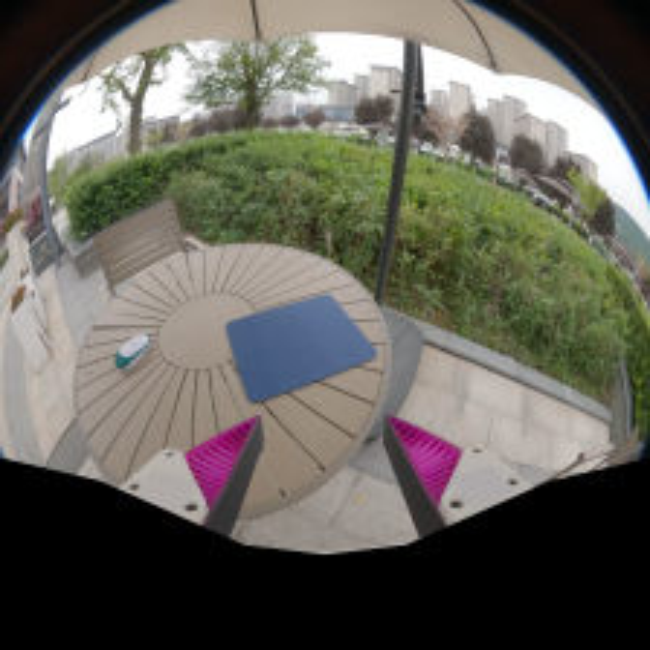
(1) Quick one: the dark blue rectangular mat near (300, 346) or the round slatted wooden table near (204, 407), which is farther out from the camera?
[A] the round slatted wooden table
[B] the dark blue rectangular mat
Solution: B
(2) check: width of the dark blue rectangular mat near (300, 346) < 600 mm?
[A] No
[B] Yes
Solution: B
